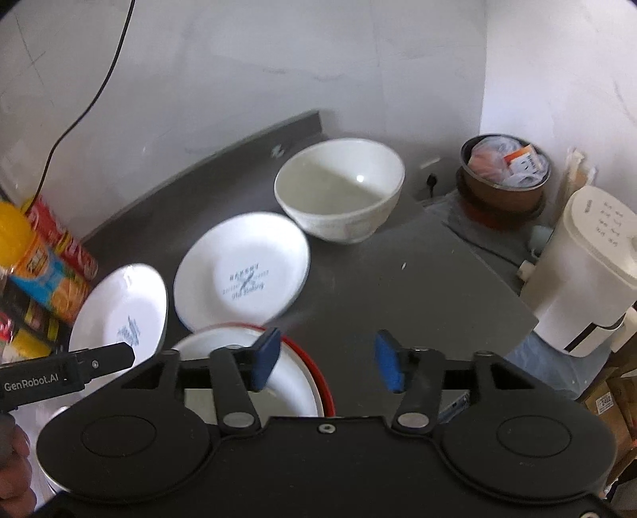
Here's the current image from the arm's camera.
From the camera's viewpoint, is the surface at 100,424 closer in than the surface at 348,232?
Yep.
Locate a brown pot and estimate the distance from the camera (millimetres).
506,175, 567 mm
